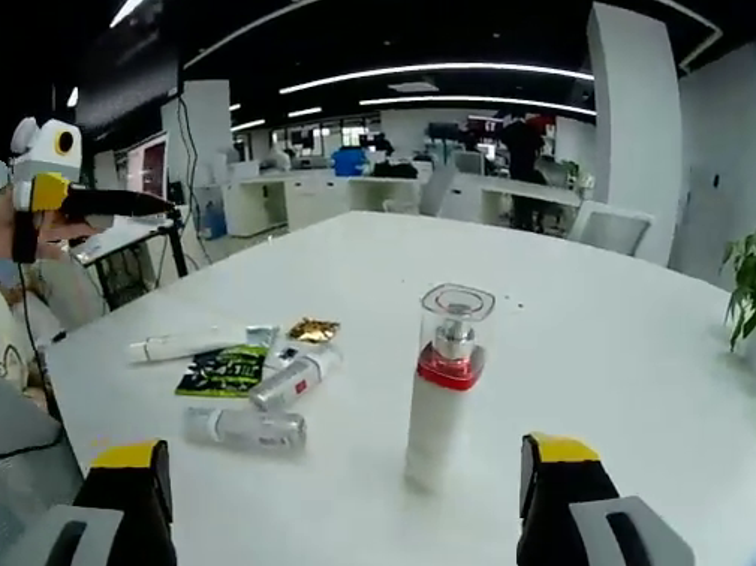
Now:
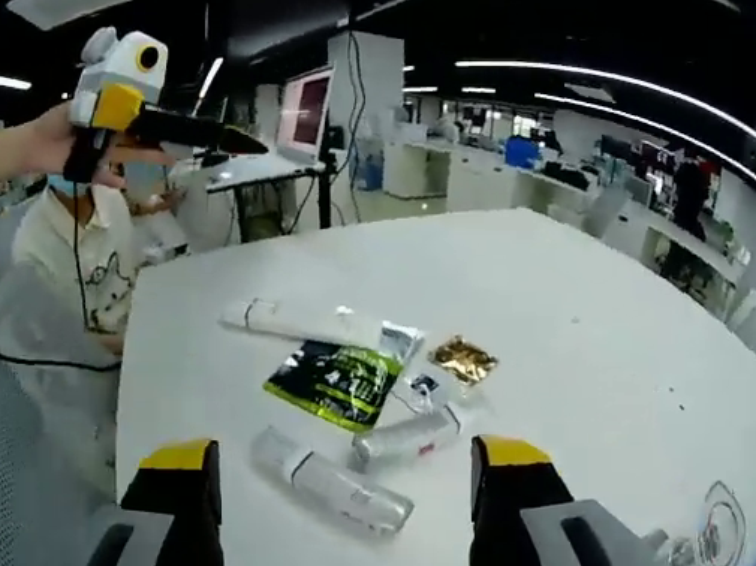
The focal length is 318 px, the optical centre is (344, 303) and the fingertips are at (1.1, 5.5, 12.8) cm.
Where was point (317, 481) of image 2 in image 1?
[234, 424]
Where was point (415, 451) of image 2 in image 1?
[293, 389]
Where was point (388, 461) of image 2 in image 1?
[277, 403]
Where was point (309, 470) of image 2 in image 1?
[226, 420]
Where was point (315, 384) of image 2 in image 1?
[211, 378]
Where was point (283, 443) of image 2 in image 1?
[203, 413]
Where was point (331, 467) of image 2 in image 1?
[241, 413]
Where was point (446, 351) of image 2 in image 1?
[298, 329]
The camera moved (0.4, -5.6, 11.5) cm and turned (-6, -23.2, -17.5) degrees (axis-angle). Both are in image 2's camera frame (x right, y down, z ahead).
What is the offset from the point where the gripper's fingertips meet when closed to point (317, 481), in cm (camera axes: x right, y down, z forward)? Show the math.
Same point in image 1: (234, 424)
Lens distortion: too large to triangulate
Depth by eye ≈ 19.0 cm
Right of the camera ≈ -1.8 cm
Down from the camera ≈ 12.0 cm
From the fingertips = (right, down, depth) - fingertips = (-1.8, 12.0, 19.0) - (1.1, 5.5, 12.8) = (-2.9, 6.5, 6.2) cm
Would closing now pinch that exact spot? no
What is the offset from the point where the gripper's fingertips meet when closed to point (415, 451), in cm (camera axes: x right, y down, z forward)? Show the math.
Same point in image 1: (293, 389)
Lens distortion: too large to triangulate
Depth by eye ≈ 22.1 cm
Right of the camera ≈ 5.5 cm
Down from the camera ≈ 11.4 cm
From the fingertips = (right, down, depth) - fingertips = (5.5, 11.4, 22.1) - (1.1, 5.5, 12.8) = (4.4, 5.9, 9.3) cm
Would closing now pinch that exact spot? no
